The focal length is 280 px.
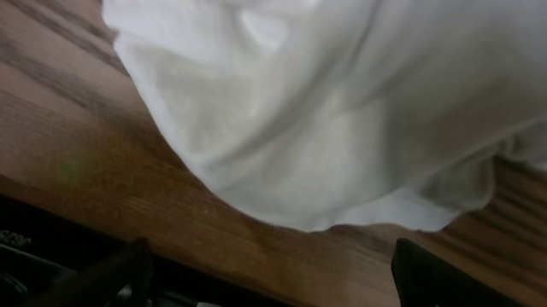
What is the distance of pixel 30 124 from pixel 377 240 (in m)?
0.18

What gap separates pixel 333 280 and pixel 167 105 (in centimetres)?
14.2

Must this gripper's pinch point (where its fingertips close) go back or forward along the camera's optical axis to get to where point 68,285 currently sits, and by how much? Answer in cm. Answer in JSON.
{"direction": "back", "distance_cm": 3.2}

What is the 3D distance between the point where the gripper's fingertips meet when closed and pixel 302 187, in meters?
0.03

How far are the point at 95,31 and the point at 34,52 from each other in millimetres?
31

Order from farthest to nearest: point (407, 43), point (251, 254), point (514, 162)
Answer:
1. point (251, 254)
2. point (514, 162)
3. point (407, 43)

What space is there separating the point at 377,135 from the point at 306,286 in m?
0.12

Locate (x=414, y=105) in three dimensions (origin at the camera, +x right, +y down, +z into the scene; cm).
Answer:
(5.0, -1.8, 9.8)

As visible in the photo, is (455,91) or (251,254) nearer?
(455,91)

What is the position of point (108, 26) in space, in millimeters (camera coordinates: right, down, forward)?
(-59, -46, 99)

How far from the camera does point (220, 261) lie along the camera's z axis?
0.17 meters

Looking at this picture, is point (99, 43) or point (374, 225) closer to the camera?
point (99, 43)

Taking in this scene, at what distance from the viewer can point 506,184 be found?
0.12m

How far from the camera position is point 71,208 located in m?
0.16

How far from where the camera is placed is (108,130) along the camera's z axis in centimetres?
12.8

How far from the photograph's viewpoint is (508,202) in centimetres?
12.3

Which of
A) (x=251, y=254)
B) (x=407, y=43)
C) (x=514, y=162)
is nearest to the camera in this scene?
(x=407, y=43)

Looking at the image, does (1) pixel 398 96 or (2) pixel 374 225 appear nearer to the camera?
(1) pixel 398 96

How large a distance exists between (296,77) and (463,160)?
0.07 metres

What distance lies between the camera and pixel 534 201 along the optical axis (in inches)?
4.79

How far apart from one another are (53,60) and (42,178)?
7.7 cm

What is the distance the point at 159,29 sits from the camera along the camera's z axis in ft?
0.31

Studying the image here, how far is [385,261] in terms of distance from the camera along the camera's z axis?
15.5cm

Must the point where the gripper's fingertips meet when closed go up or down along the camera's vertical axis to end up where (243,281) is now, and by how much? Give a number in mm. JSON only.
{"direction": "down", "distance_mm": 52}

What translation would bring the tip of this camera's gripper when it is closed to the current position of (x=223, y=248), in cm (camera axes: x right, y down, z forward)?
(-3.0, 2.3, 7.2)

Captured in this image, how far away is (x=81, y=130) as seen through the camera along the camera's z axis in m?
0.13

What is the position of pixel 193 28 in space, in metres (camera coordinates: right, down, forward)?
(-0.027, -0.042, 0.092)
